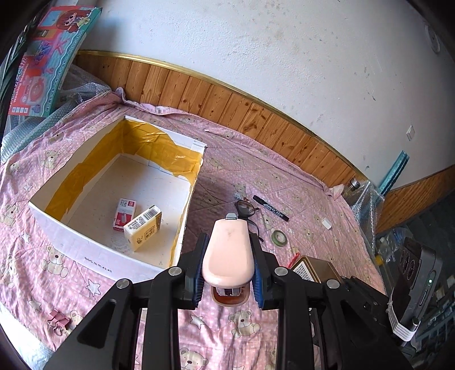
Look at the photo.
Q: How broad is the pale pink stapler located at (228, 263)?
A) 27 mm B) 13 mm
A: A
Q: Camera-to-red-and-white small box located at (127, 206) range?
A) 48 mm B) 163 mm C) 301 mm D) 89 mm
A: C
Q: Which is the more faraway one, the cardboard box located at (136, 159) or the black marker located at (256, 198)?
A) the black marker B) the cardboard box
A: A
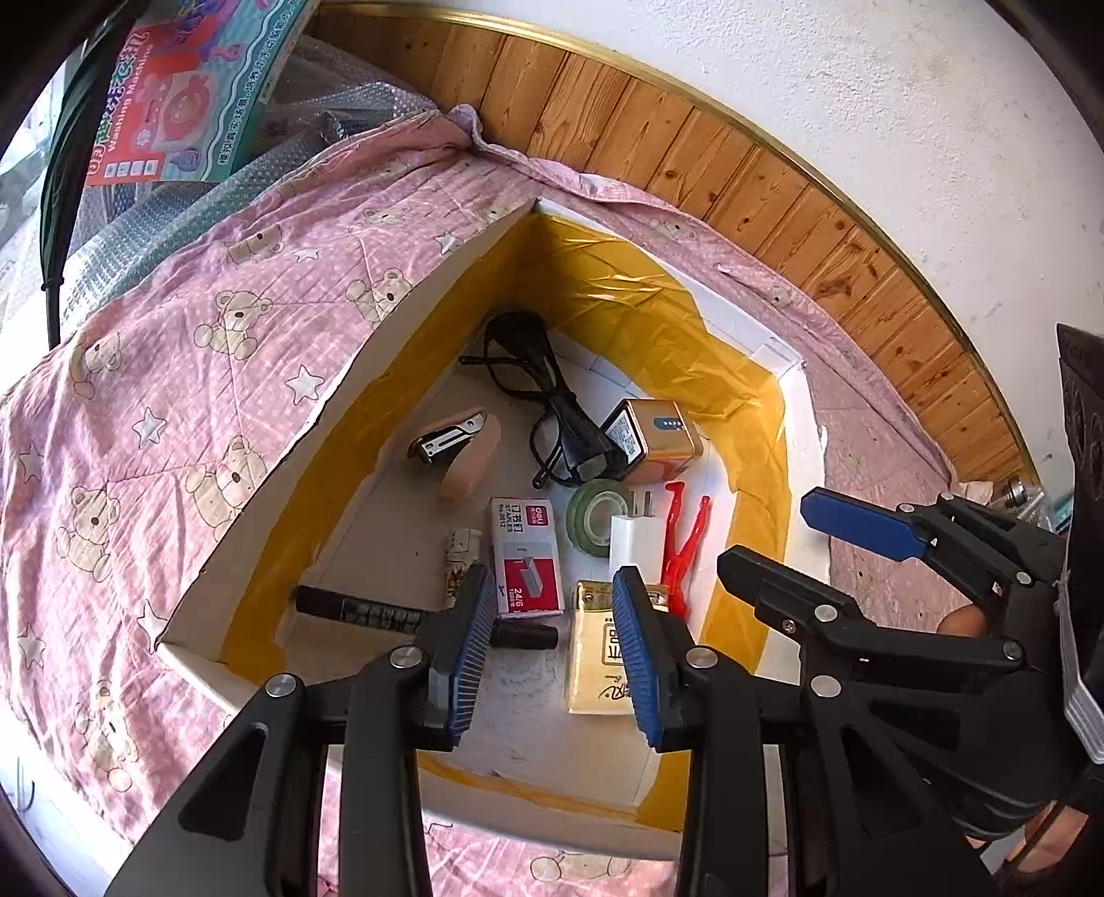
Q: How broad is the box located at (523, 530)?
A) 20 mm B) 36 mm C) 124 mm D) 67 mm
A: B
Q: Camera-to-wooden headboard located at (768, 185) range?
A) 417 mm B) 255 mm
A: A
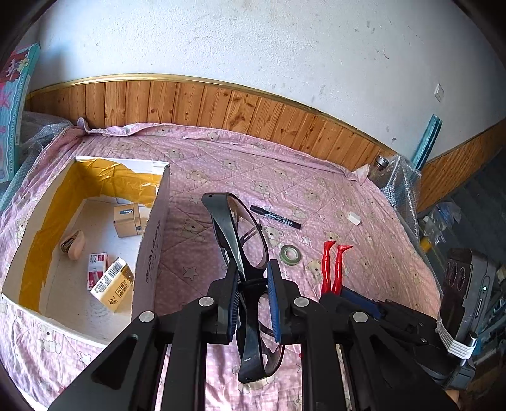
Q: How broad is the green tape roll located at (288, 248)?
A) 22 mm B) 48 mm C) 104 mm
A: B
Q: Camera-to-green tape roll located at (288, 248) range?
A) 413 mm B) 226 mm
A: A
